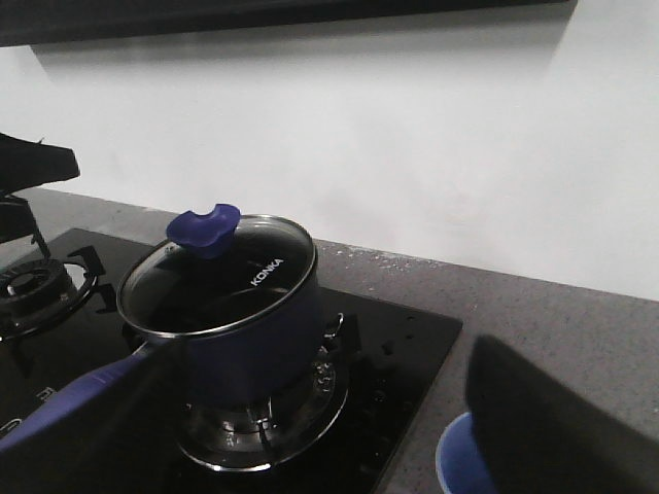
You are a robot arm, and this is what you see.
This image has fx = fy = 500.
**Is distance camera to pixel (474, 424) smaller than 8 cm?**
no

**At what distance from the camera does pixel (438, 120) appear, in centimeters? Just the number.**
56.0

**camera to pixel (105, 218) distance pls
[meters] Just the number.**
0.933

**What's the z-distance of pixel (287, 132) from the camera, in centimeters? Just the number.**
67.6

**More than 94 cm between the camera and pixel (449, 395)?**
no

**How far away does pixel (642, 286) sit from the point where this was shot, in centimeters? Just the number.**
54.5

